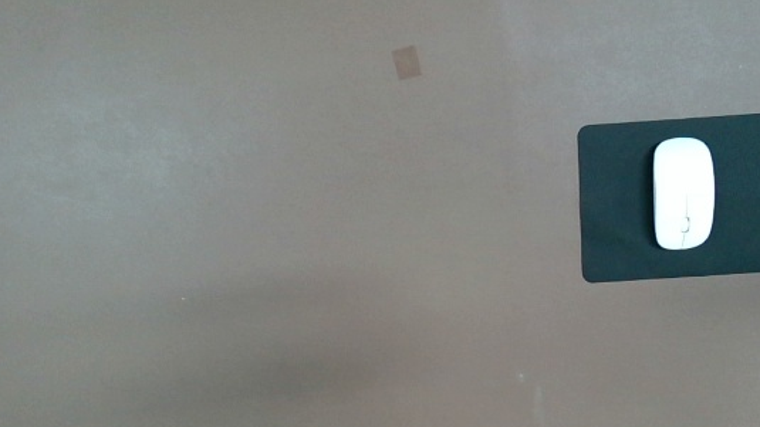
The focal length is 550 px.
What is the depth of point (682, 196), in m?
0.544
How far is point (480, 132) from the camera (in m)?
0.558
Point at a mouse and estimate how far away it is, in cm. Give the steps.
Pixel: (682, 159)
Opposite edges: (684, 138), (684, 248)
Size in pixels = 248 − 138 = 110 px
Actual size ≈ 11.0 cm
Distance from the camera = focal length × actual size / size in pixels = 550 × 11.0 / 110 = 55.0 cm
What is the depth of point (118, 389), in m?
0.616
